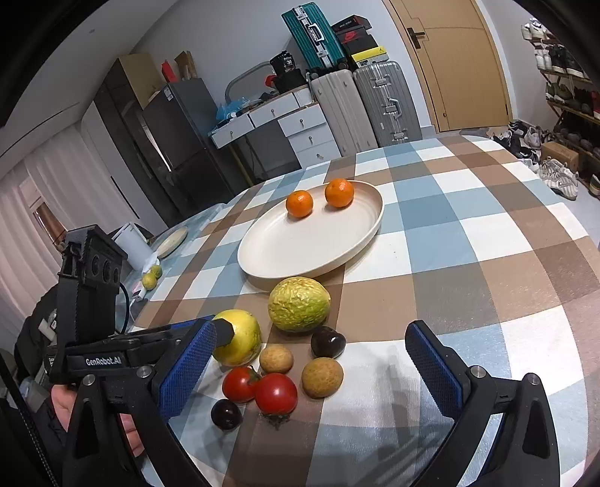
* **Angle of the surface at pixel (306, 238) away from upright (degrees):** 88°
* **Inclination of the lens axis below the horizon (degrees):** 31°
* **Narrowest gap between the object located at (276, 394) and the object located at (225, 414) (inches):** 0.9 in
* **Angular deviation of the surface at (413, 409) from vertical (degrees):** 90°
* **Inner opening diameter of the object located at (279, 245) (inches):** 7.3 in
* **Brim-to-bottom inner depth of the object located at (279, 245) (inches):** 0.9 in
